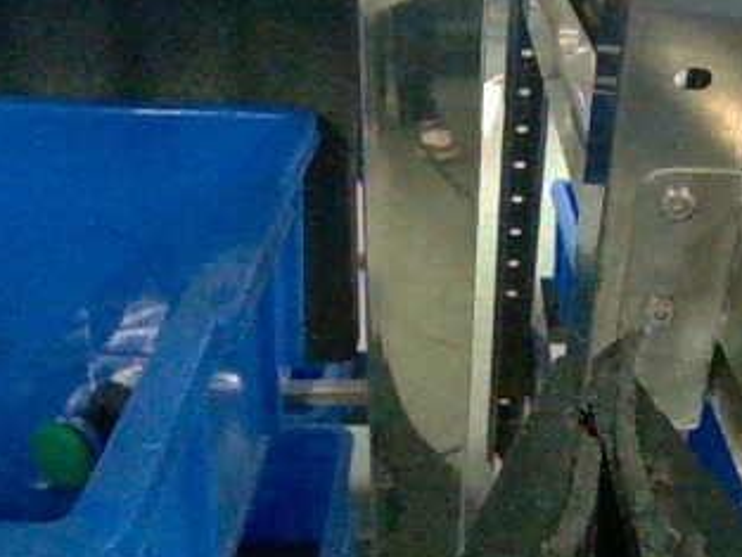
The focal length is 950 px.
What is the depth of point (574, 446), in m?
0.08
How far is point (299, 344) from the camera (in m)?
0.54
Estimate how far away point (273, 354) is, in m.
0.47
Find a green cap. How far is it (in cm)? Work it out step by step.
Position in the image: (60, 446)
Endpoints: (62, 420), (62, 487)
Size in the image = 487 - 420 = 67 px
Real size ~ 3.5 cm
Depth = focal length * real size / size in the image = 950 * 3.5 / 67 = 49.6 cm
